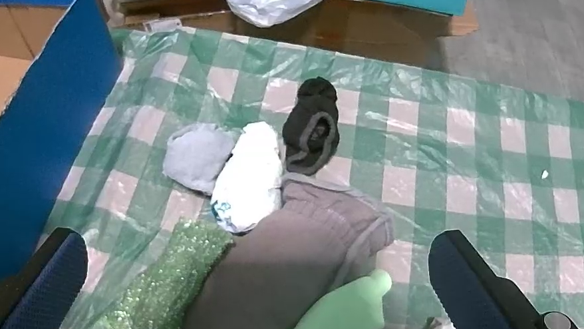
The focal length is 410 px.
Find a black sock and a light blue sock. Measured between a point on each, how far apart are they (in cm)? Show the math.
Black sock: at (312, 125), depth ≈ 32.1 cm
Light blue sock: at (199, 158), depth ≈ 30.4 cm
Offset across the image ≈ 9.0 cm
Depth offset = 32.1 - 30.4 = 1.7 cm
Straight-line distance = √(offset across the image² + depth offset²) = √(9.0² + 1.7²) = 9.2 cm
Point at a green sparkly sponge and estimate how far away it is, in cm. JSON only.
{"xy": [169, 288], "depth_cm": 23.9}
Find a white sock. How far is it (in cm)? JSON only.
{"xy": [249, 175], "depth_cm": 30.6}
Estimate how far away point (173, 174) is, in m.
0.31
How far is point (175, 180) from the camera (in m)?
0.32
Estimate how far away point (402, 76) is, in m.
0.39
